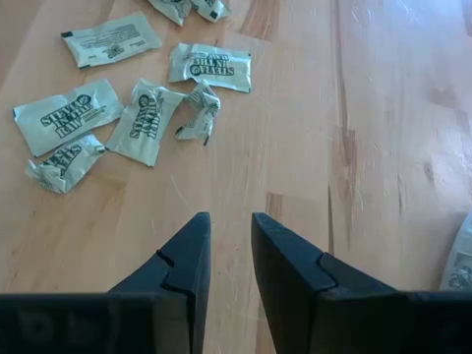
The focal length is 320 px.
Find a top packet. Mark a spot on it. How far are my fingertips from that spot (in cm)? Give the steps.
Where the fingertips would meet: pixel (238, 229), depth ≈ 10.9 cm
Top packet: pixel (103, 44), depth ≈ 22.1 cm
Forward = object depth − fingertip depth = 22.1 − 10.9 = 11.2 cm
Right of the fingertips ≈ -8.2 cm
Down from the fingertips ≈ -10.9 cm
Straight-line distance = √(forward² + right² + down²) = √(11.2² + (-8.2)² + (-10.9)²) = 17.6 cm
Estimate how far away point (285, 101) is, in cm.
23.8
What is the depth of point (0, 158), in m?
0.18
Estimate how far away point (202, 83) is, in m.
0.22
